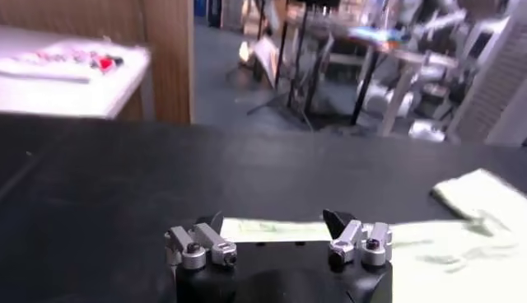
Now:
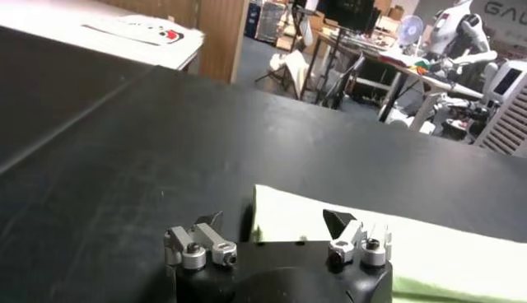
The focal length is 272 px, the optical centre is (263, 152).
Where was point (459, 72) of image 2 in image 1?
[429, 39]
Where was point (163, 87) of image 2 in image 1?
[86, 153]
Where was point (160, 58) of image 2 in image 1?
[93, 99]
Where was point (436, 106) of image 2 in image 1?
[411, 81]
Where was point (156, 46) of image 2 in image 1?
[87, 83]
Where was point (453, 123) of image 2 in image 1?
[431, 90]
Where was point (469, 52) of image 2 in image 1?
[438, 13]
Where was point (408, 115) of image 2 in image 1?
[387, 88]
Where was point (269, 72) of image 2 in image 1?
[239, 64]
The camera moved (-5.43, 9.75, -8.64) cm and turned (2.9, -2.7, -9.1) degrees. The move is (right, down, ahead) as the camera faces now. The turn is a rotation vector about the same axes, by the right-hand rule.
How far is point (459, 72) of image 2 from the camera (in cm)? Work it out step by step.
In image 1: (429, 39)
Lens distortion: small
Without the rotation = (429, 39) rotated by (-2.9, 2.7, 9.1) degrees = (459, 80)
Shift in y = 80 - 72 = 8 px, too small to triangulate
Estimated depth ~ 242.7 cm
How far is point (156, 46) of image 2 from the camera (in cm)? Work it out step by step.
In image 1: (87, 83)
Lens distortion: small
Without the rotation = (87, 83) rotated by (-2.9, 2.7, 9.1) degrees = (118, 74)
Shift in x = 118 - 156 = -38 px
Pixels from centre = 118 - 263 = -145 px
Depth = (focal length * move right - pixels from centre * move ahead) / shift = (272 * (-5.43) - (-145) * (-8.64)) / (-38) = (-1476.96 - 1252.8) / (-38) = -2729.76 / (-38) = 71.8 cm
